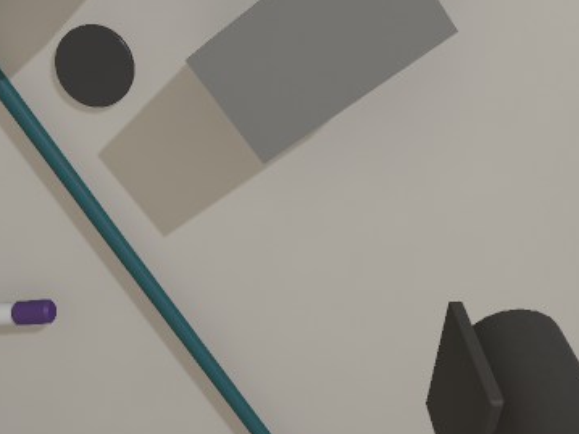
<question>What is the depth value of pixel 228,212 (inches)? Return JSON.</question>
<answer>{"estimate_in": 9}</answer>
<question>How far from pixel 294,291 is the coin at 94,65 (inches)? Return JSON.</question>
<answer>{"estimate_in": 3}</answer>
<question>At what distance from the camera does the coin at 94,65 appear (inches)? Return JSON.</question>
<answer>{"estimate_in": 8}</answer>
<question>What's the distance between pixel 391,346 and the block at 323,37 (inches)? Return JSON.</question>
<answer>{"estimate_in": 4}</answer>
